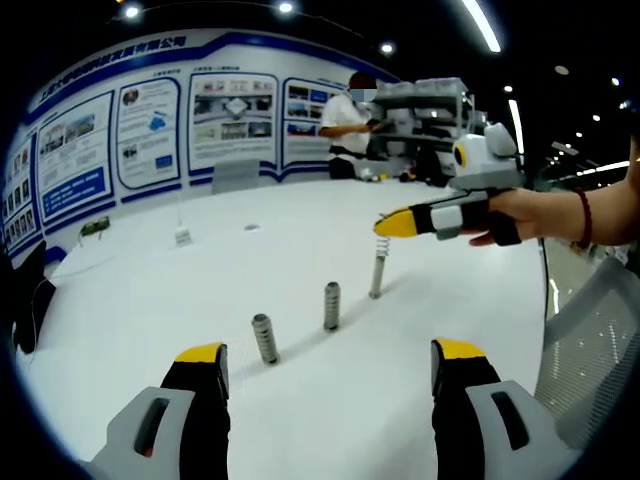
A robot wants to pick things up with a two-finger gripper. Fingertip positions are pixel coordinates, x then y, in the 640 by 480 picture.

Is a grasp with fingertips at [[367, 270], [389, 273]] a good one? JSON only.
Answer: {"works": true}

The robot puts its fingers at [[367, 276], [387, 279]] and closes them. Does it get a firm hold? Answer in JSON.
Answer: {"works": true}

